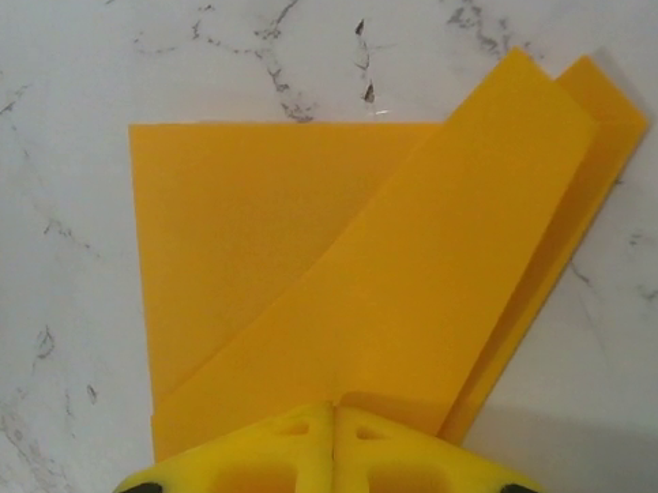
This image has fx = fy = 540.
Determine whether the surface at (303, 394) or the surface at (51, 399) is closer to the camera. surface at (303, 394)
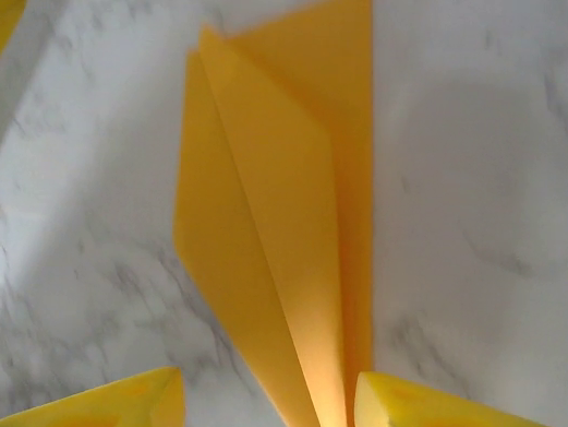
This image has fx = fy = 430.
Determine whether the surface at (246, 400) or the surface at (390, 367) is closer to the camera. surface at (390, 367)
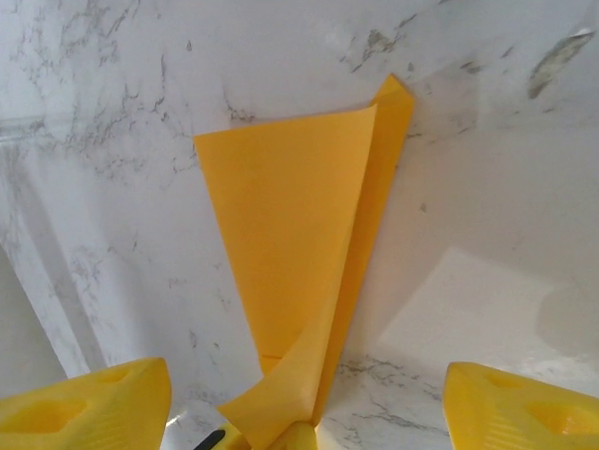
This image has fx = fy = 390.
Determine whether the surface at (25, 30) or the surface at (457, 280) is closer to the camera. surface at (457, 280)
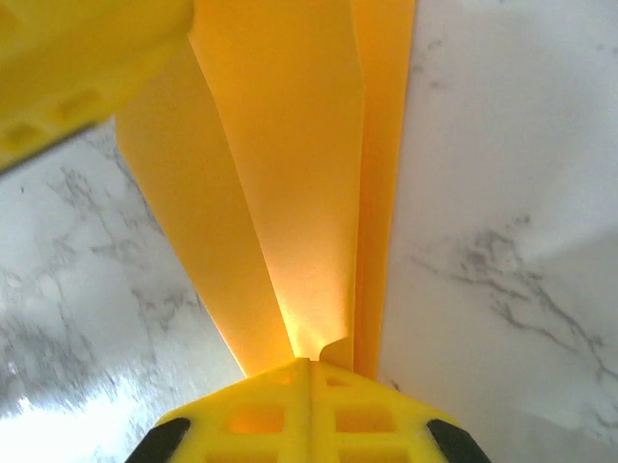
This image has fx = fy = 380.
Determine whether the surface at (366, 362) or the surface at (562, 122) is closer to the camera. surface at (562, 122)
